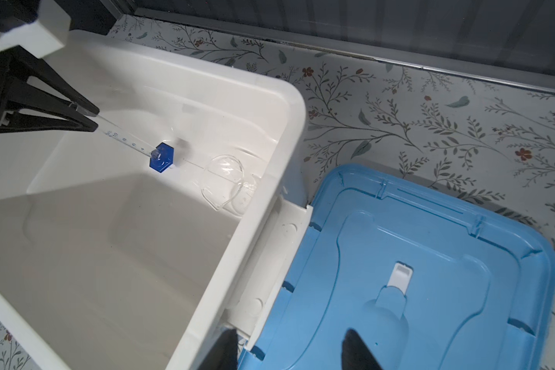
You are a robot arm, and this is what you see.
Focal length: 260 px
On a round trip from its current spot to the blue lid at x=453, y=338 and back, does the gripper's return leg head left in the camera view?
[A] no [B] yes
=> [B] yes
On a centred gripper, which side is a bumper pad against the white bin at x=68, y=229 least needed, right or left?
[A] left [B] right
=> [B] right
